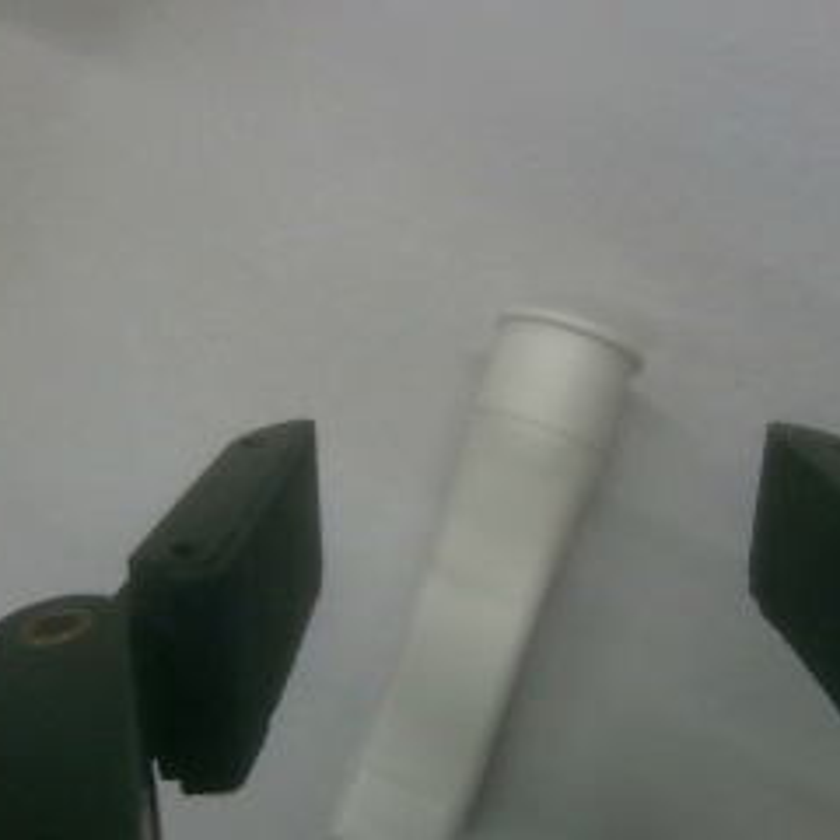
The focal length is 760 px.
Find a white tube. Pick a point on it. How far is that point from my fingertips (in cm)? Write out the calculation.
Where the fingertips would meet: at (527, 464), depth ≈ 11.2 cm
White tube: at (565, 365), depth ≈ 12.8 cm
Ahead = object depth - fingertip depth = 12.8 - 11.2 = 1.6 cm
Right of the fingertips ≈ 0.8 cm
Down from the fingertips ≈ -1.6 cm
Straight-line distance = sqrt(ahead^2 + right^2 + down^2) = sqrt(1.6^2 + 0.8^2 + (-1.6)^2) = 2.4 cm
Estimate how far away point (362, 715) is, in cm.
14.1
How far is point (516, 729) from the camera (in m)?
0.138
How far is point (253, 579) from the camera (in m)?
0.073
